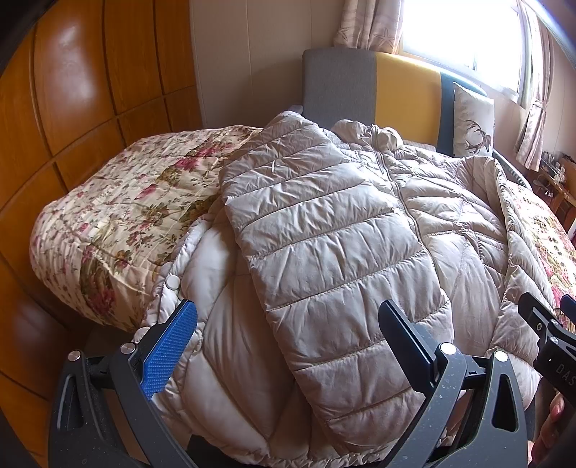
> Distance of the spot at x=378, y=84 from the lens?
86.9 centimeters
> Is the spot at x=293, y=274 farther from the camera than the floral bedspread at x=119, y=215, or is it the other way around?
the floral bedspread at x=119, y=215
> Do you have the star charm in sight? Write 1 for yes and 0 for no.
0
